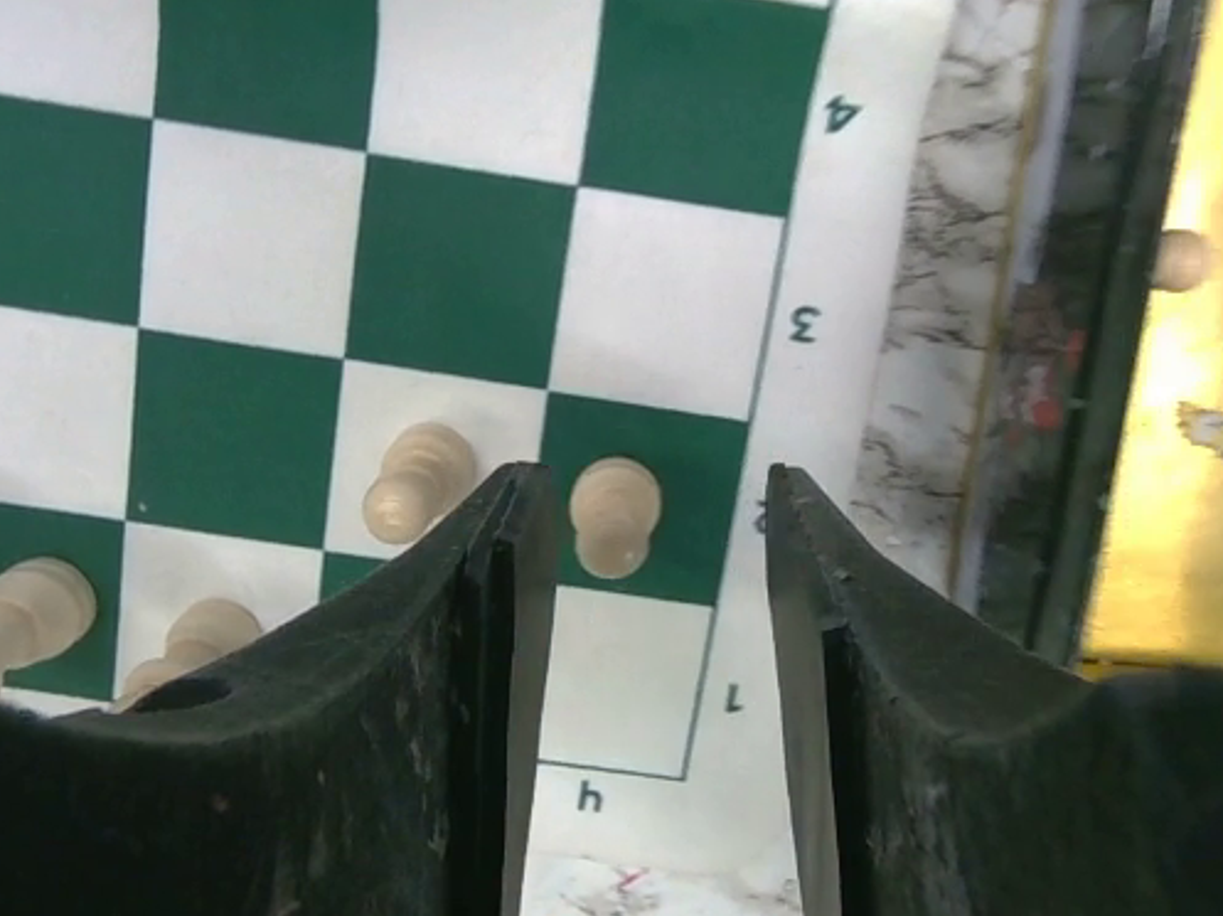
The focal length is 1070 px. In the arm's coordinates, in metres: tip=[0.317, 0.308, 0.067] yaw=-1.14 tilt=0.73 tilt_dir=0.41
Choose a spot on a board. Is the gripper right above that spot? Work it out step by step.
Board: pixel (262, 52)
Going straight down, the gripper lands at: (664, 421)
Gap right in the picture ≈ -0.068 m
Gap up in the picture ≈ 0.066 m
Picture right, in the arm's axes = (cos(yaw), sin(yaw)) = (cos(-1.14), sin(-1.14)) = (0.418, -0.909)
Picture up, in the arm's axes = (-sin(yaw), cos(yaw)) = (0.909, 0.418)
Move = gap right × picture right + gap up × picture up = -0.068 × (0.418, -0.909) + 0.066 × (0.909, 0.418) = (0.032, 0.089) m
Goal = tip + move = (0.317, 0.308) + (0.032, 0.089) = (0.349, 0.397) m
Length of the move = √(0.032² + 0.089²) = 0.095 m
Lined up (within 0.02 m)? 0.095 ≥ 0.02, so no
